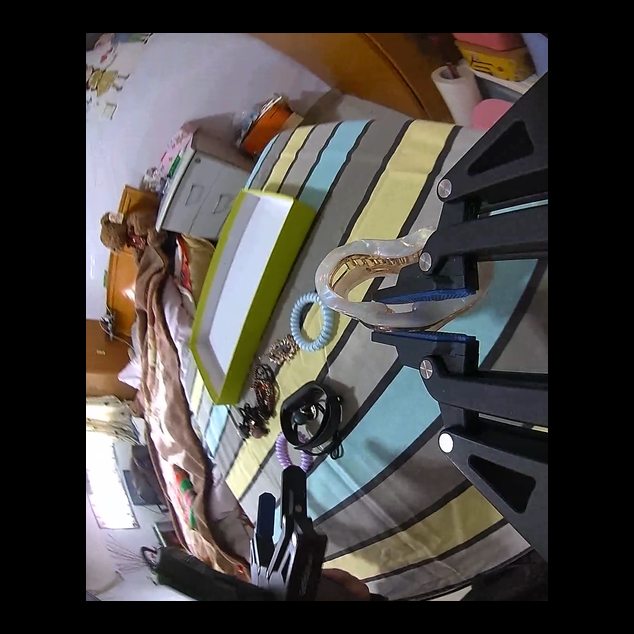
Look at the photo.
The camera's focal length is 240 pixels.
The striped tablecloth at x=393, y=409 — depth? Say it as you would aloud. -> sixteen centimetres
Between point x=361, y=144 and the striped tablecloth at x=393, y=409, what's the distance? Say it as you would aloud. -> twenty-six centimetres
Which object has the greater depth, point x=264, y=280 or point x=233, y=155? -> point x=233, y=155
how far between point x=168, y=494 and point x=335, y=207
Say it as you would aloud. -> two hundred four centimetres
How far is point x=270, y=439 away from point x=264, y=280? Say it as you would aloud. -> nineteen centimetres
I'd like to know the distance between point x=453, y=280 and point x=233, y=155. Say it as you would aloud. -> one hundred seventeen centimetres
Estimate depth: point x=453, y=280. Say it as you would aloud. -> six centimetres
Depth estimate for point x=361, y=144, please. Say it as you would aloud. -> twenty centimetres
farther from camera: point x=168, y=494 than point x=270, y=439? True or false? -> true
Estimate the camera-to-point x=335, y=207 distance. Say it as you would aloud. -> twenty-two centimetres
